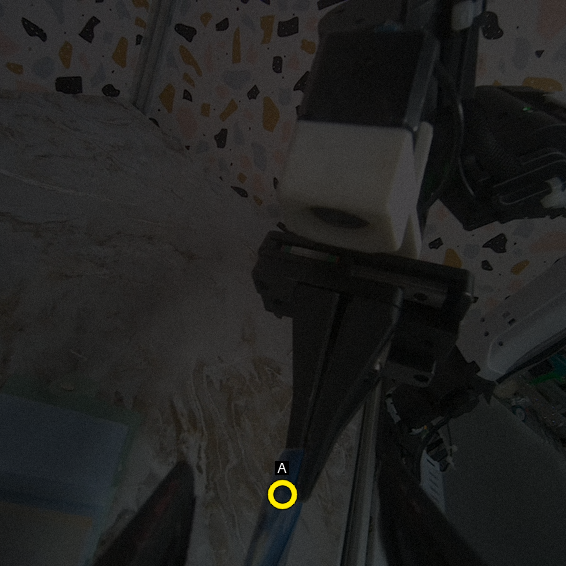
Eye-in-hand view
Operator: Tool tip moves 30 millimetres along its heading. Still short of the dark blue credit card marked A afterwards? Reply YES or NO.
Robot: NO.
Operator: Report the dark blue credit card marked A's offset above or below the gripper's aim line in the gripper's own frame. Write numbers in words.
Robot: Down: twenty-eight millimetres.
